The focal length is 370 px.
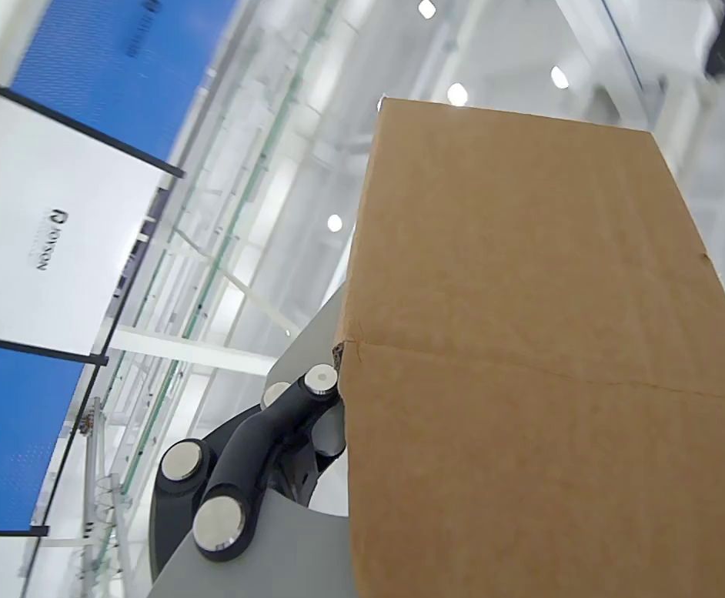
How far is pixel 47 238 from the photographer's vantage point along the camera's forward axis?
7.520ft

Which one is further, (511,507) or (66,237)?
(66,237)

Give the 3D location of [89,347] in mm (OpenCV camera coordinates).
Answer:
(-1970, 352, 2653)

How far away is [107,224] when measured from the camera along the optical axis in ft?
8.028

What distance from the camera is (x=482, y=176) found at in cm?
8.7

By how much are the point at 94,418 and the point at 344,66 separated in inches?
167.31

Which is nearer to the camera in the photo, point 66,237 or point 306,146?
point 66,237

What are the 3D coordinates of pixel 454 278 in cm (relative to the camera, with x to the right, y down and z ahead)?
(1.8, -0.4, 7.5)

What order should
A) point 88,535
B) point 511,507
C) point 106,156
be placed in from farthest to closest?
point 88,535 → point 106,156 → point 511,507

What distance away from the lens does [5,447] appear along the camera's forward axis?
8.111 feet

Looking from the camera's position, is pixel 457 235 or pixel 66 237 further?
pixel 66 237

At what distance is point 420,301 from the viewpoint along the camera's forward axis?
7.2cm

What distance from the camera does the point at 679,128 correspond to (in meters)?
2.517

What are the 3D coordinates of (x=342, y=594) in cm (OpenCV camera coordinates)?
(-0.3, 4.3, 5.5)

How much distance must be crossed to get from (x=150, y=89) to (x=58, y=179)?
797 millimetres

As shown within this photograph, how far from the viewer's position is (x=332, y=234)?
4074 mm

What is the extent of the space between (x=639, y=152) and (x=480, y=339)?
0.241 ft

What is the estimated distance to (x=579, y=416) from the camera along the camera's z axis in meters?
0.062

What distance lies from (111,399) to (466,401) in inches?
179.39

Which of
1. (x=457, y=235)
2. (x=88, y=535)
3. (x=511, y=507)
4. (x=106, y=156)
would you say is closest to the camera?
(x=511, y=507)

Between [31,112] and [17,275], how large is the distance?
1007 mm

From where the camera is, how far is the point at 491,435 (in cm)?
6.1

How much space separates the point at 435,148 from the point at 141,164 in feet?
9.553
